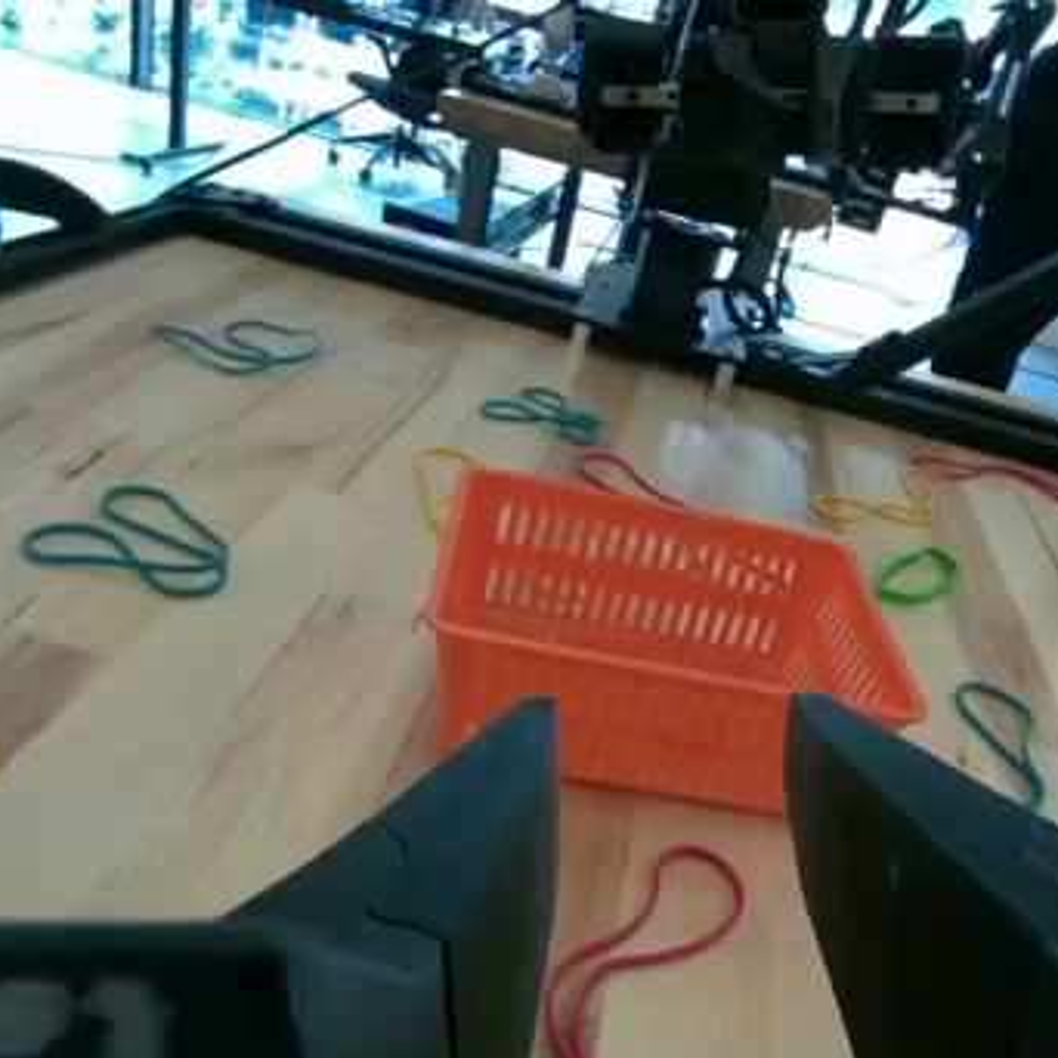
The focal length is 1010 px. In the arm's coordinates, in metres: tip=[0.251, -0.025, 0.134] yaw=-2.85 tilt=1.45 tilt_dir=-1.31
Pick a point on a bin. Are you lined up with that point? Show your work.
Bin: pixel (663, 632)
Spot straight below the gripper: below the image
Error right in the image ≈ 0.052 m
Error up in the image ≈ 0.257 m
Image right, in the arm's axes = (cos(yaw), sin(yaw)) = (cos(-2.85), sin(-2.85)) = (-0.958, -0.287)
Image up, in the arm's axes = (-sin(yaw), cos(yaw)) = (0.287, -0.958)
Move = error right * image right + error up * image up = 0.052 * (-0.958, -0.287) + 0.257 * (0.287, -0.958) = (0.024, -0.261) m
New position = tip + move = (0.251, -0.025) + (0.024, -0.261) = (0.275, -0.286) m
Distance to move = sqrt(0.024^2 + (-0.261)^2) = 0.262 m
Lined up (within 0.02 m)? 0.262 >= 0.02, so no
